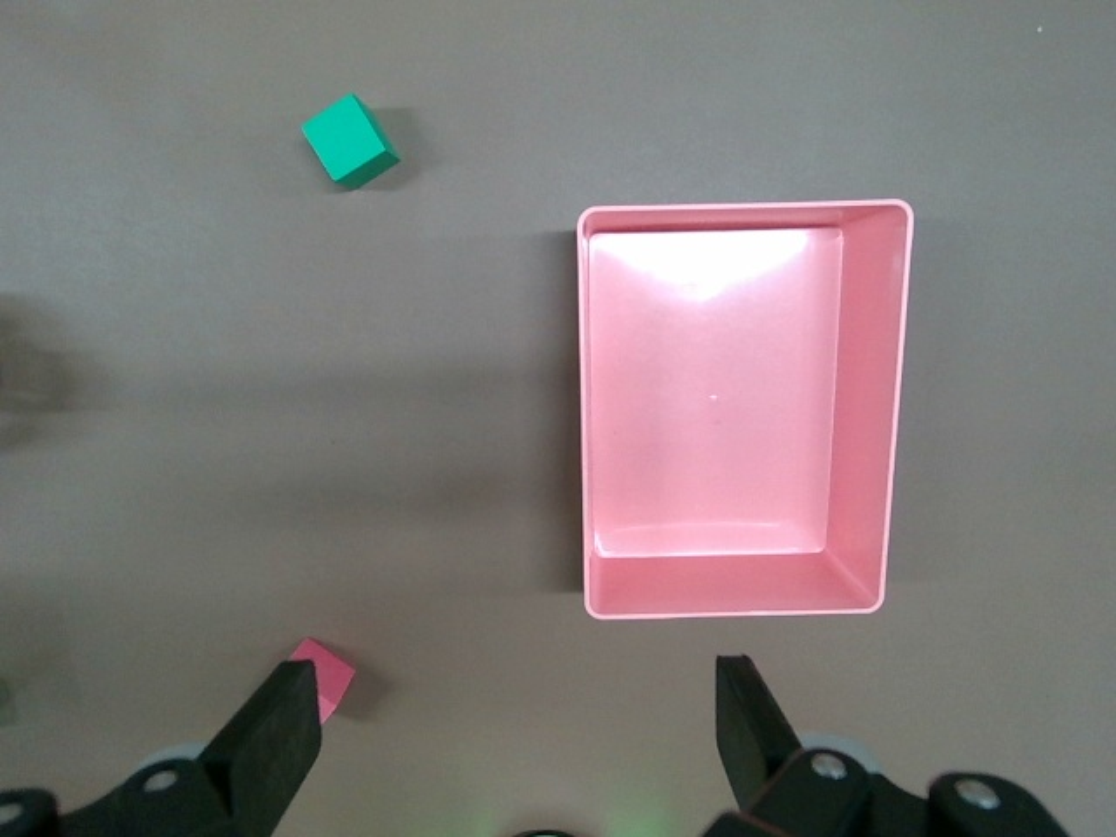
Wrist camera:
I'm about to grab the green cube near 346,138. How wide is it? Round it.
5 cm.

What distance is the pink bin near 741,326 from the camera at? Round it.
59 cm.

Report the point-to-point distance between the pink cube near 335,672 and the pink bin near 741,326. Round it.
50 cm.

